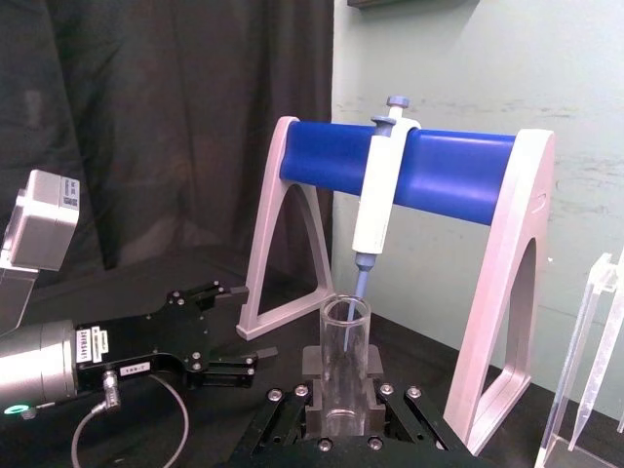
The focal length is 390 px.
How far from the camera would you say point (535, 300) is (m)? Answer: 0.351
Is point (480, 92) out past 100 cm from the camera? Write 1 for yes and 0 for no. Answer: 0
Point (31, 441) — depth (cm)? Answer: 34.8
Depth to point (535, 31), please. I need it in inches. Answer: 22.8
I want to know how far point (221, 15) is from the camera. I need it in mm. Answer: 688
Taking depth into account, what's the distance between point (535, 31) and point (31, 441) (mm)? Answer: 813
